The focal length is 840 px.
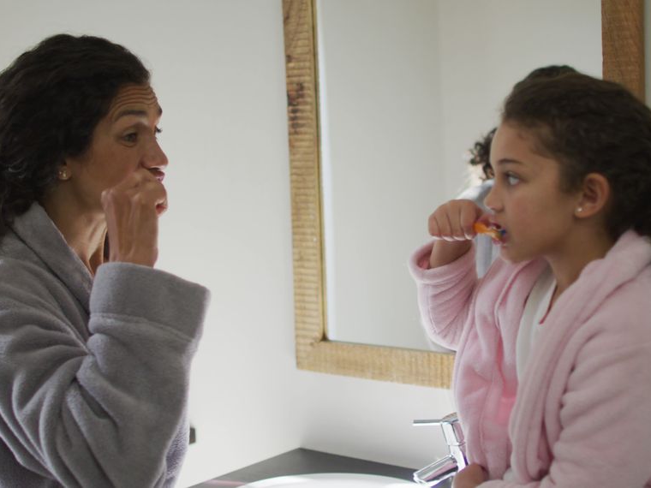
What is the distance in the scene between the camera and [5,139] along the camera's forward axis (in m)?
1.07

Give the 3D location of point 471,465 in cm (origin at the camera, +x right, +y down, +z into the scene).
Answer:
(17, 25, 95)

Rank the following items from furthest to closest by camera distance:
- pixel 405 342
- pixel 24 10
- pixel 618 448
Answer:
pixel 24 10, pixel 405 342, pixel 618 448

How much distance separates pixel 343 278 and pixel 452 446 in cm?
49

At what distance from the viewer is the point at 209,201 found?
6.34 ft

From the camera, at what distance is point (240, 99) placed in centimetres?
186

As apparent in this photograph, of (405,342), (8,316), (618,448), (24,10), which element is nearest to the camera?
(618,448)

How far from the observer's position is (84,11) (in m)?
2.14

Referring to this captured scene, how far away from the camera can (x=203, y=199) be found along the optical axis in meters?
1.94

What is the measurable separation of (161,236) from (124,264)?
1081 millimetres

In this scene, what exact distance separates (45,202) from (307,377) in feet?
2.71

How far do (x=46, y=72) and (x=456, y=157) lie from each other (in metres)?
0.76

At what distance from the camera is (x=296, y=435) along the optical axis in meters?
1.83

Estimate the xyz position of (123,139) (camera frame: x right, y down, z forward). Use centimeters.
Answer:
(-26, -14, 111)

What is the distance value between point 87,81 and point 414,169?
2.30ft

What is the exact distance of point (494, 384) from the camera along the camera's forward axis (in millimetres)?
956

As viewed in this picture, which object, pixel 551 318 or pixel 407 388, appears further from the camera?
pixel 407 388

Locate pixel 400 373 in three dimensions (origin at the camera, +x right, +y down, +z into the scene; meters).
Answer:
(0.15, 0.25, 1.63)

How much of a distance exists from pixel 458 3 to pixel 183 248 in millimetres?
874

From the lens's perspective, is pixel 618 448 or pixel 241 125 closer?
pixel 618 448

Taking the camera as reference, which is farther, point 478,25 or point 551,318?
point 478,25

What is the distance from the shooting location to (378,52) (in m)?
1.64

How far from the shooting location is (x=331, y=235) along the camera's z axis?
5.69 ft
